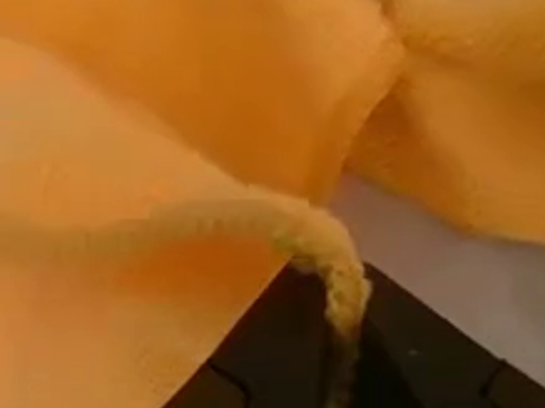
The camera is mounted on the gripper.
Prompt: Straight-line distance, the spot at pixel [252, 23] to the spot at pixel [232, 53] (centimetres)? Format: JSON
Response: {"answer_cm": 0.8}

Prompt: Of the spot at pixel [312, 349] and the spot at pixel [78, 70], which is a longer way from the camera? Format: JSON
Response: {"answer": "spot at pixel [78, 70]"}

Prompt: Estimate depth: the spot at pixel [232, 53]. (in centimetres) Format: JSON
Response: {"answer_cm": 16.7}

